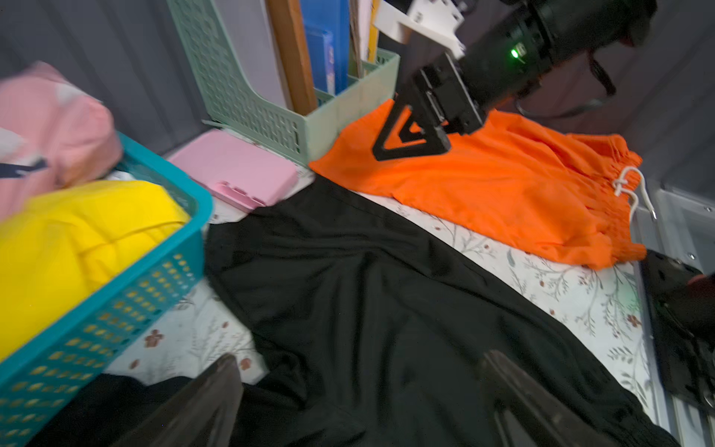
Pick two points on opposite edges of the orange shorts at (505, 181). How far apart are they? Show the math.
Actual size ≈ 49.9 cm
Endpoints: (332, 146), (629, 207)
Size in the image = √((629 − 332)² + (207 − 146)²) = 303 px
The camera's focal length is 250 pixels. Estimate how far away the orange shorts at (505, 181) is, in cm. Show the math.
Depth = focal length × actual size / size in the image = 250 × 49.9 / 303 = 41.2 cm
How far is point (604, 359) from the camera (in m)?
0.280
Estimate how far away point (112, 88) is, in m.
0.359
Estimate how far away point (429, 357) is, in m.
0.256
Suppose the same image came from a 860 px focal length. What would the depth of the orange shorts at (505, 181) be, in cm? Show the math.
Depth = focal length × actual size / size in the image = 860 × 49.9 / 303 = 141.6 cm
